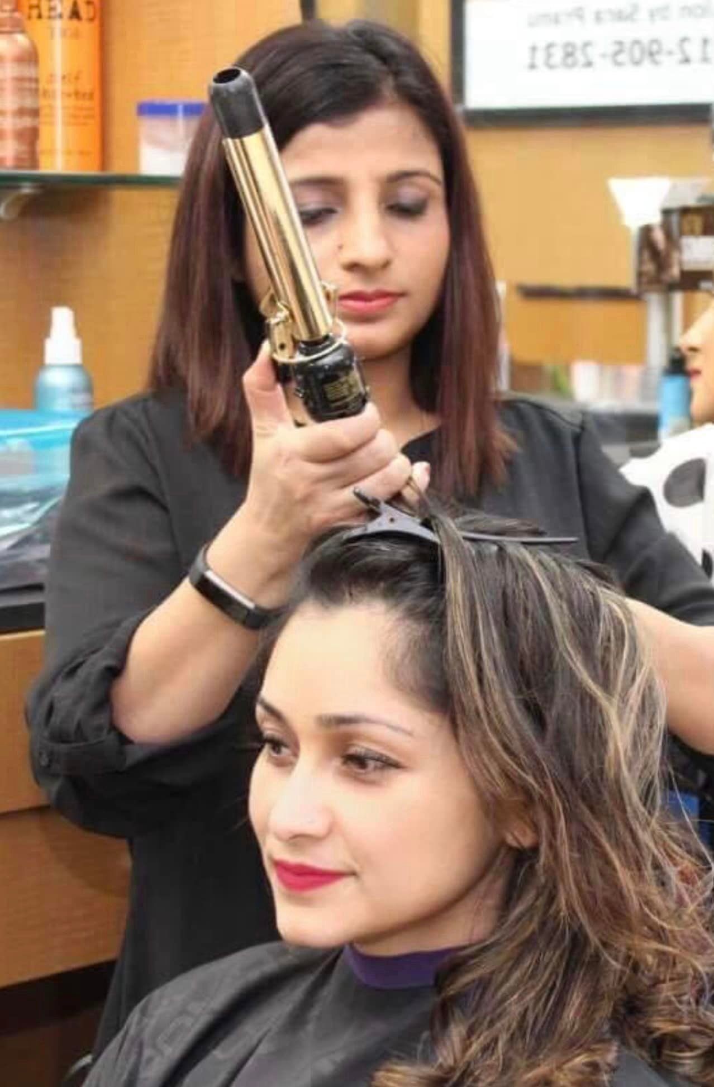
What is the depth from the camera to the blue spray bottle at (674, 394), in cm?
272.7
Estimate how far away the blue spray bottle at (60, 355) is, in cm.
230.3
